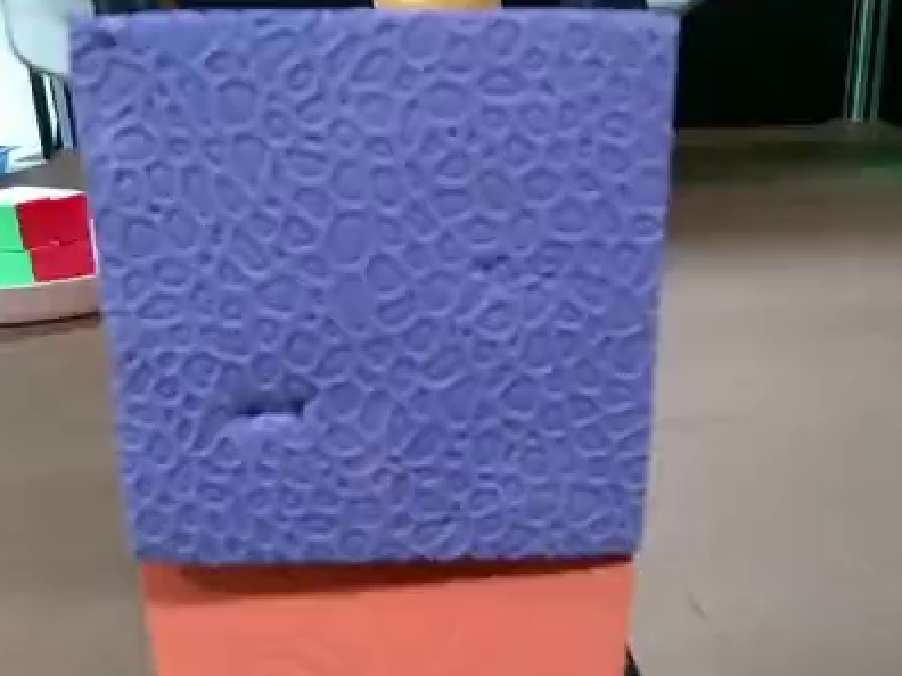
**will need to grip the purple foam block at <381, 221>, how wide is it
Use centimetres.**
5.3cm

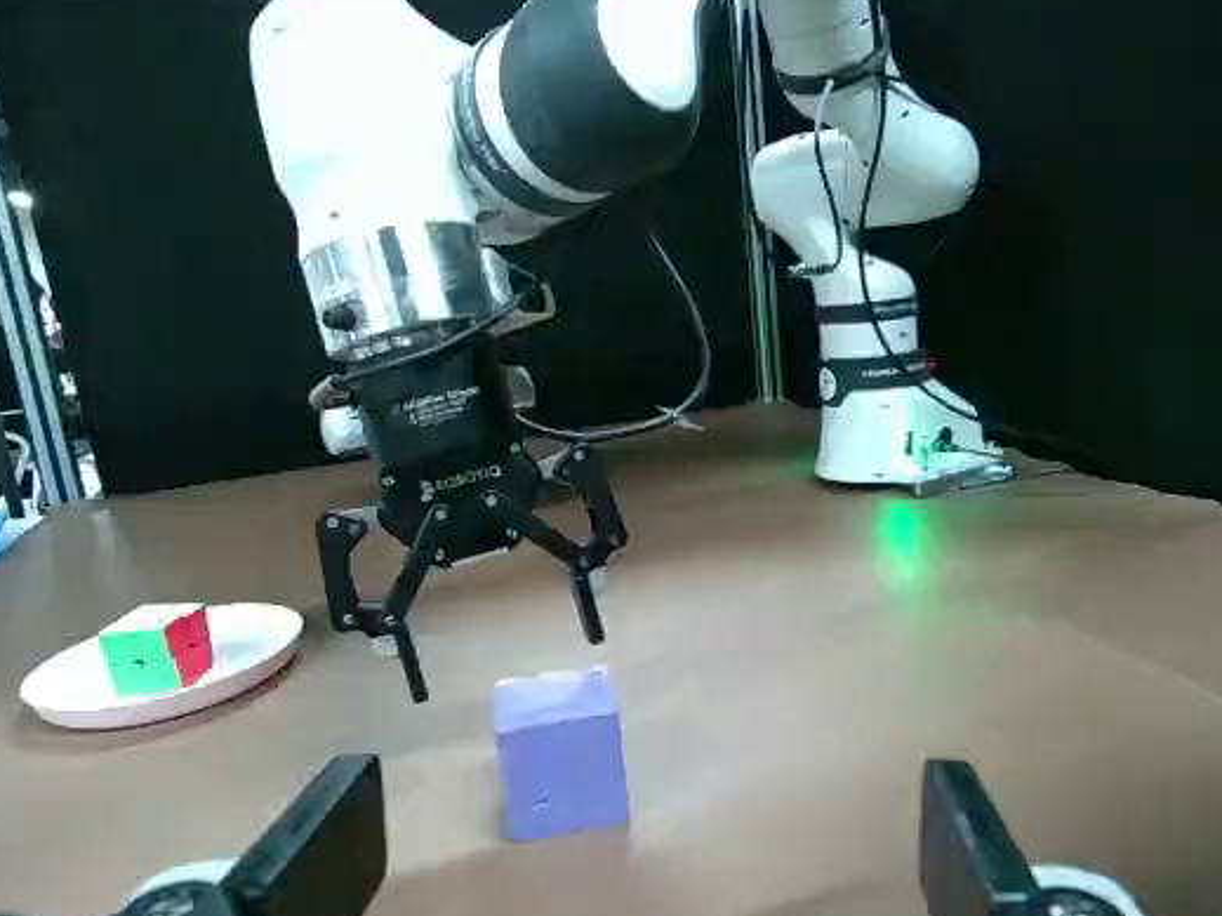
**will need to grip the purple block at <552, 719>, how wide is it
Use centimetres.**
5.8cm

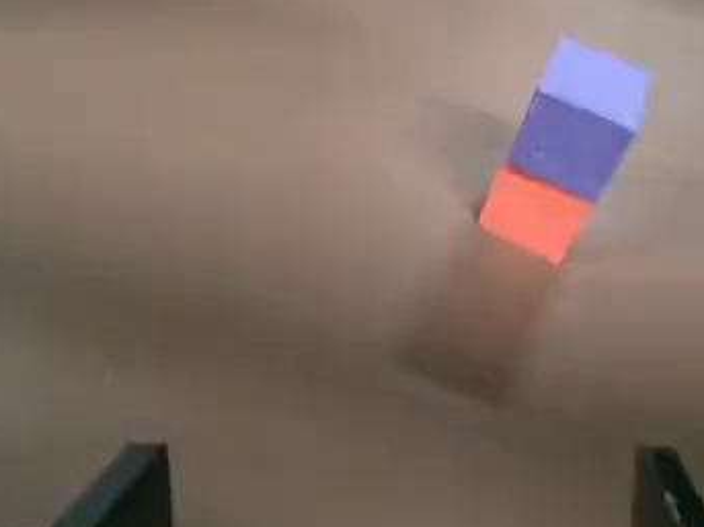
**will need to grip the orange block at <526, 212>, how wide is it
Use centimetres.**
5.9cm

